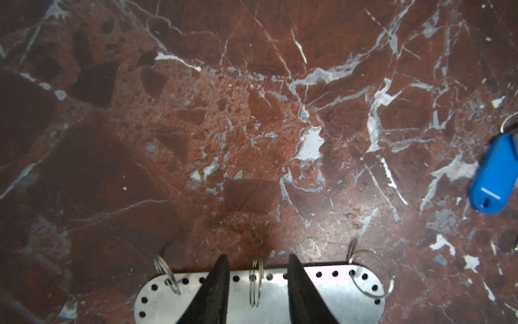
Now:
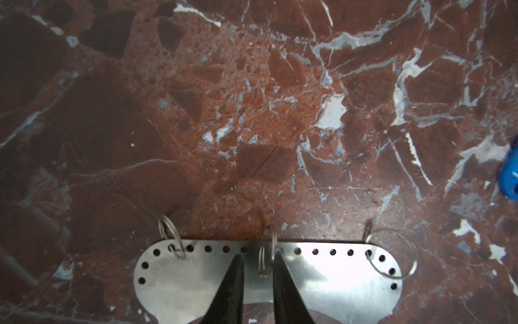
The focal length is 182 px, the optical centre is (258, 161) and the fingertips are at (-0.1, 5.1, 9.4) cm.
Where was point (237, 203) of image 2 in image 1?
[226, 235]
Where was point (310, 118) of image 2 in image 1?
[290, 151]
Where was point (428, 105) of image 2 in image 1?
[400, 131]
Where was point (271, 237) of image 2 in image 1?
[258, 266]
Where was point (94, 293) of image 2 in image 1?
out of view
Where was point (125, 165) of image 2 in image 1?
[119, 207]
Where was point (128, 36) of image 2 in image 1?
[113, 86]
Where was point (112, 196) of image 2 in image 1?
[109, 238]
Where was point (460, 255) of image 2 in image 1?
[437, 267]
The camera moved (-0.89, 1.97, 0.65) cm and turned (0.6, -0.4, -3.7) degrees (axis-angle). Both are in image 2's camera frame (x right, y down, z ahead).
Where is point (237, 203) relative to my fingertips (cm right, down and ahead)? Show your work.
Match in image 1: (226, 235)
Lens distortion: small
With the camera's turn undone = (226, 235) rotated by (-0.6, 0.4, 3.7) degrees = (222, 235)
Shift in y = 235 − 203 = 32 px
Pixels from centre = 235 − 161 = 74 px
Depth = (focal length × move down − pixels from centre × move ahead) / shift = (182 × 1.97 − 74 × 0.65) / 32 = (358.54 − 48.1) / 32 = 310.44 / 32 = 9.7 cm
Right of the camera = (x − centre x) × depth / focal length = (237 − 258) × 9.7 / 182 = -1.1 cm
Down from the camera = (y − centre y) × depth / focal length = (203 − 161) × 9.7 / 182 = 2.2 cm
From the fingertips = (right, down, depth) − fingertips = (-1.1, 2.2, 9.7) − (-0.1, 5.1, 9.4) = (-1.0, -2.9, 0.3) cm
Between the fingers? no
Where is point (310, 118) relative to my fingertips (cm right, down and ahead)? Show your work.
Match in image 1: (290, 151)
Lens distortion: small
With the camera's turn undone = (290, 151) rotated by (-0.6, 0.4, 3.7) degrees = (292, 155)
Shift in y = 155 − 118 = 37 px
Pixels from centre = 155 − 161 = -6 px
Depth = (focal length × move down − pixels from centre × move ahead) / shift = (182 × 1.97 − (-6) × 0.65) / 37 = (358.54 − (-3.9)) / 37 = 362.44 / 37 = 9.8 cm
Right of the camera = (x − centre x) × depth / focal length = (310 − 258) × 9.8 / 182 = 2.8 cm
Down from the camera = (y − centre y) × depth / focal length = (118 − 161) × 9.8 / 182 = -2.3 cm
From the fingertips = (right, down, depth) − fingertips = (2.8, -2.3, 9.8) − (-0.1, 5.1, 9.4) = (2.9, -7.4, 0.4) cm
Between the fingers? no
